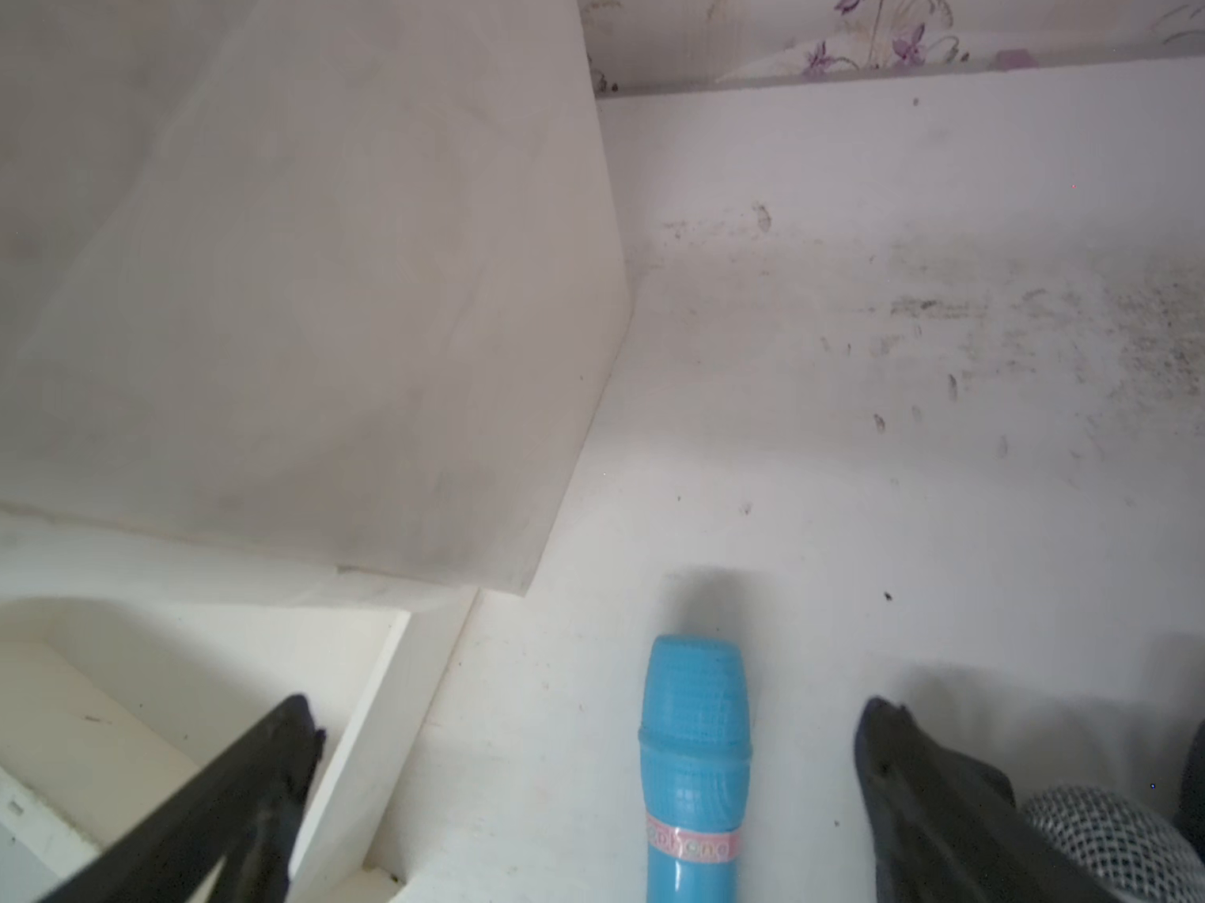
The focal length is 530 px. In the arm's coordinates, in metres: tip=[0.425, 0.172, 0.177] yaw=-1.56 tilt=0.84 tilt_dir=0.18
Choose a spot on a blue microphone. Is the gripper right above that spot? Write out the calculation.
Blue microphone: pixel (697, 746)
Going straight down, the gripper lands at: (642, 681)
Offset right in the image ≈ 0.021 m
Offset up in the image ≈ -0.019 m
Image right, in the arm's axes = (cos(yaw), sin(yaw)) = (cos(-1.56), sin(-1.56)) = (0.011, -1.000)
Image up, in the arm's axes = (-sin(yaw), cos(yaw)) = (1.000, 0.011)
Move = offset right × image right + offset up × image up = 0.021 × (0.011, -1.000) + (-0.019) × (1.000, 0.011) = (-0.019, -0.021) m
Target = tip + move = (0.425, 0.172) + (-0.019, -0.021) = (0.406, 0.151) m
Length of the move = √((-0.019)² + (-0.021)²) = 0.028 m
Lined up (within 0.02 m)? 0.028 ≥ 0.02, so no
